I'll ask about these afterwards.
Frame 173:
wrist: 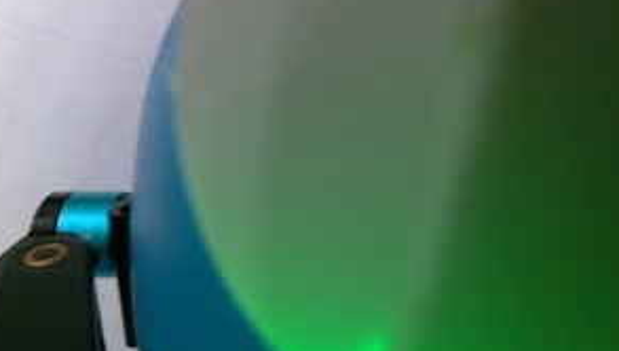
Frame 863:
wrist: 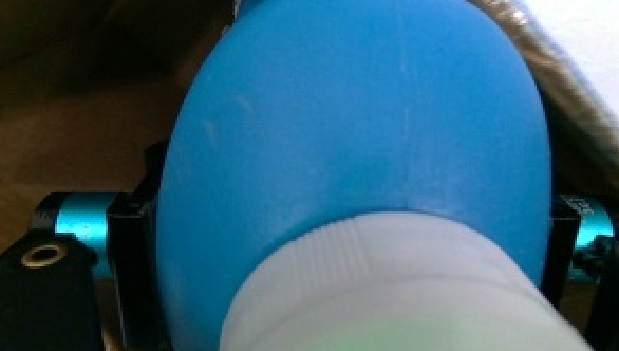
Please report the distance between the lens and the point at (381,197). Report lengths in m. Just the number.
0.068
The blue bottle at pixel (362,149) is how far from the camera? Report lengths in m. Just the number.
0.068
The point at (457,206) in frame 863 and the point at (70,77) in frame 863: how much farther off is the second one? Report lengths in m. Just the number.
0.082
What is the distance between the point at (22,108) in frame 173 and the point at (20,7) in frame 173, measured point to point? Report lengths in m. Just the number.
0.051
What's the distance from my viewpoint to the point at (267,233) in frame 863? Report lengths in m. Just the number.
0.067
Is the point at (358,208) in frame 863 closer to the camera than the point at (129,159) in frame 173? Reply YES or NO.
YES
